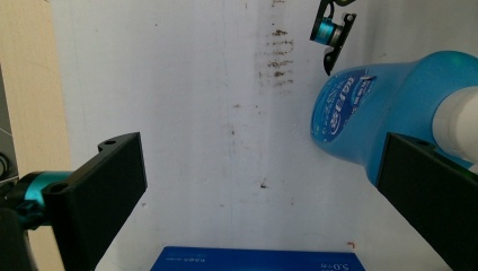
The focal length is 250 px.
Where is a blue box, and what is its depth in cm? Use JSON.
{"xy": [179, 258], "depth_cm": 29.8}
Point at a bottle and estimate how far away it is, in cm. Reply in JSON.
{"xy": [379, 98], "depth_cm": 15.3}
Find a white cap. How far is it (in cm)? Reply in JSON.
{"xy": [456, 117], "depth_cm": 10.3}
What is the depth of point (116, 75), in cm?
29.2
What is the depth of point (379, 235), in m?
0.306
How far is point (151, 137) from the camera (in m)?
0.301
